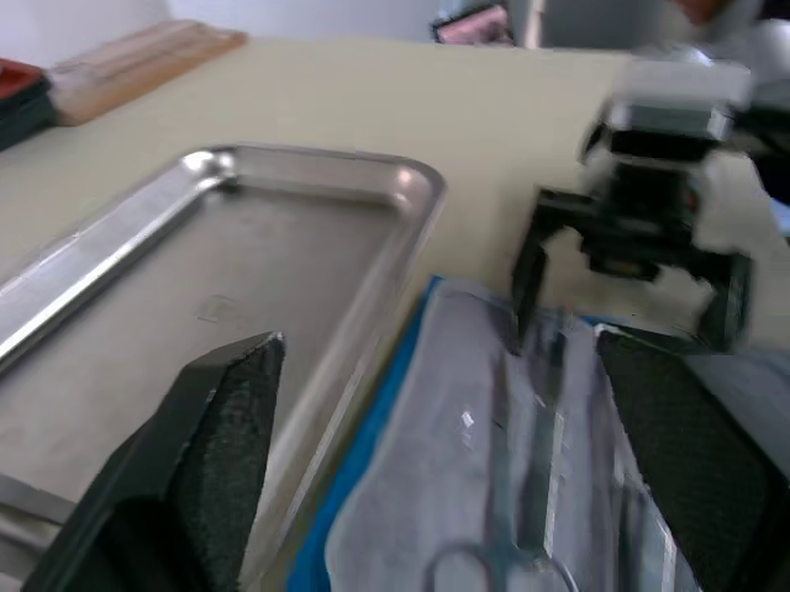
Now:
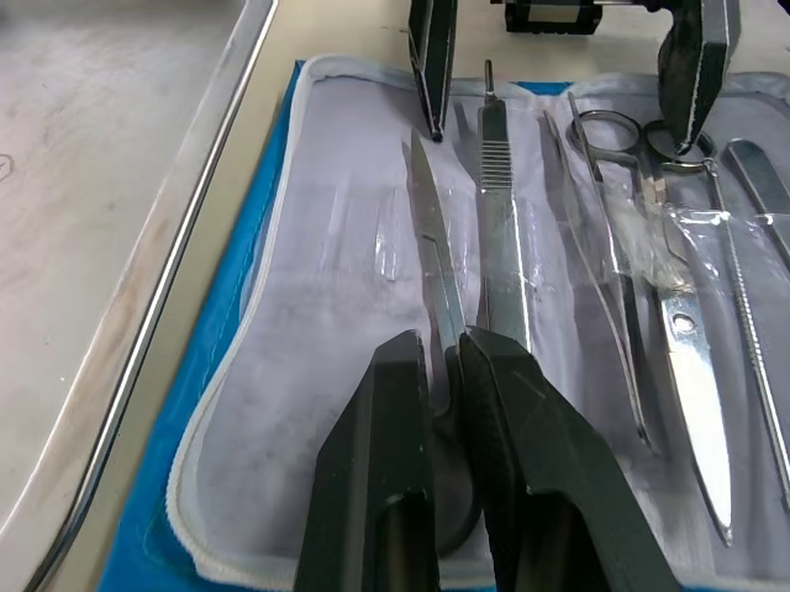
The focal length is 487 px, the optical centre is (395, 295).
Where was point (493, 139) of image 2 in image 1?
[558, 364]
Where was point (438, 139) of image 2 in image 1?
[518, 355]
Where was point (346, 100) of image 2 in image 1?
[461, 312]
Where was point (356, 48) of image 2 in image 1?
[474, 269]
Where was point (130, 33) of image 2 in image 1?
[323, 225]
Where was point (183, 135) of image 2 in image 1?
[348, 312]
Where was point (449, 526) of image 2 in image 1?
out of view
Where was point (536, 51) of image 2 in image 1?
[607, 294]
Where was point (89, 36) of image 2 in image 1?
[296, 221]
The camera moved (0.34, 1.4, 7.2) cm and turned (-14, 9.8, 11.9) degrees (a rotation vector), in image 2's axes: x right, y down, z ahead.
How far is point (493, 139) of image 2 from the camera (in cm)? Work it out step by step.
Same point in image 1: (558, 364)
Lens distortion: small
With the camera's turn undone = (558, 364) rotated by (14, -9.8, -11.9) degrees = (468, 219)
Shift in y = 219 − 139 = 80 px
Pixels from centre = 219 − 295 = -76 px
Depth = (focal length × move down − pixels from centre × move ahead) ÷ shift = (487 × 1.4 − (-76) × 7.2) ÷ 80 = (681.8 − (-547.2)) ÷ 80 = 1229 ÷ 80 = 15.4 cm
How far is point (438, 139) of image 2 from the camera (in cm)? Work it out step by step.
Same point in image 1: (518, 355)
Lens distortion: small
With the camera's turn undone = (518, 355) rotated by (14, -9.8, -11.9) degrees = (430, 218)
Shift in y = 218 − 139 = 79 px
Pixels from centre = 218 − 295 = -77 px
Depth = (focal length × move down − pixels from centre × move ahead) ÷ shift = (487 × 1.4 − (-77) × 7.2) ÷ 79 = (681.8 − (-554.4)) ÷ 79 = 1236.2 ÷ 79 = 15.6 cm
